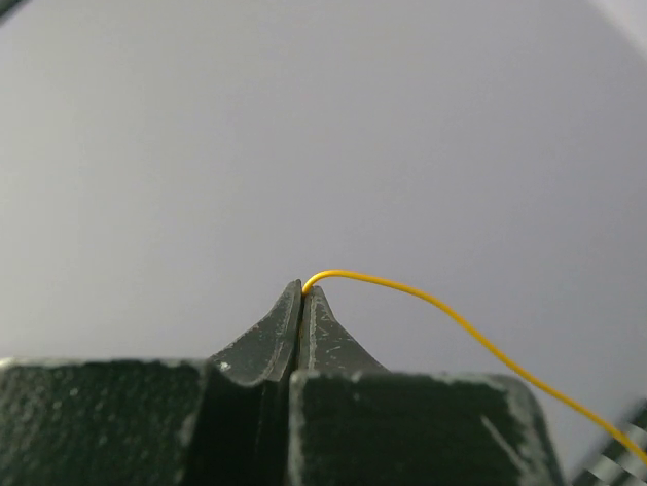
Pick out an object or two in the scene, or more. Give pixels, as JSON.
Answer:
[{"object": "thin yellow cable", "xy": [459, 320]}]

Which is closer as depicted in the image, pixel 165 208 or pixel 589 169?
pixel 165 208

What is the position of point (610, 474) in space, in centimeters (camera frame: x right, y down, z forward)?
(45.7, 36.8, 63.3)

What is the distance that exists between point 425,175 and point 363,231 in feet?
0.465

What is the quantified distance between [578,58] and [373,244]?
0.495 m

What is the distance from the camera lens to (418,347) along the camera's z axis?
66.9 cm

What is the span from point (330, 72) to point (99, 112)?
382 millimetres

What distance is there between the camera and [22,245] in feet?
2.071

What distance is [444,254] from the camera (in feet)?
2.224

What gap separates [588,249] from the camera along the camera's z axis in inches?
27.19

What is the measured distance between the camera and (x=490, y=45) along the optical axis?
0.697 meters

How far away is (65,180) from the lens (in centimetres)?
63.7

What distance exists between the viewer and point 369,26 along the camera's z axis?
68.1cm

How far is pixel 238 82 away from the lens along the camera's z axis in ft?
2.169

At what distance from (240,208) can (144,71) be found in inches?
10.66

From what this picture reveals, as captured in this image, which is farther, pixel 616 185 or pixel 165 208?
pixel 616 185

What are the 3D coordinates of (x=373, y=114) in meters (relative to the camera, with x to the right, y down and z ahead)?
(0.085, -0.215, 0.678)
